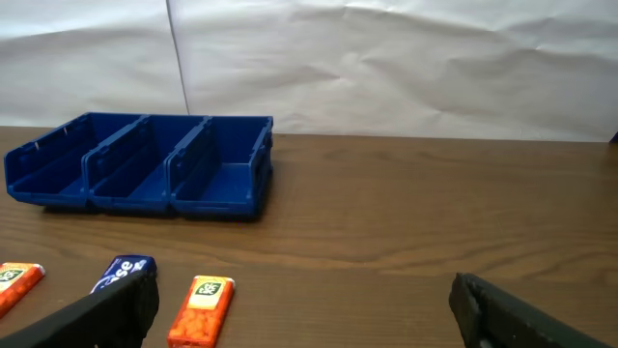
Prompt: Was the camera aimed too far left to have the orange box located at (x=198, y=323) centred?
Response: No

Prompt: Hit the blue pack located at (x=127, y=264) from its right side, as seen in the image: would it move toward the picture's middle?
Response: No

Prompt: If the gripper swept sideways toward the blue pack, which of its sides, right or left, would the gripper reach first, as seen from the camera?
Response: Right

